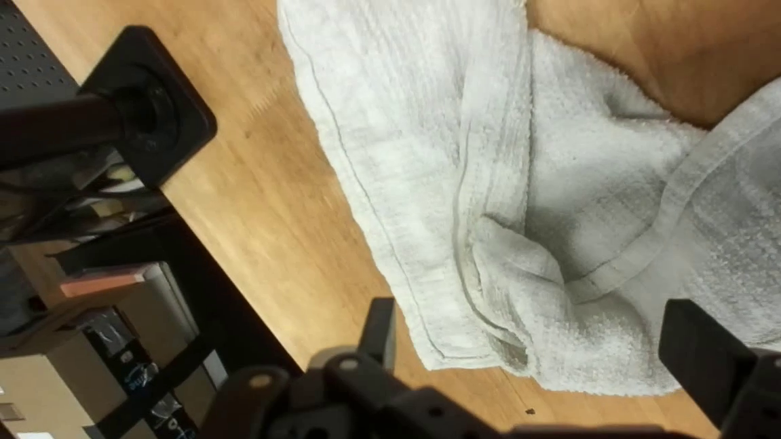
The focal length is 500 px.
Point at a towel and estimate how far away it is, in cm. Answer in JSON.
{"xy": [556, 209], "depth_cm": 25.5}
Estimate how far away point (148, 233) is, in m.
1.00
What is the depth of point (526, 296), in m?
0.23
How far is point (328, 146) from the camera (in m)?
0.29
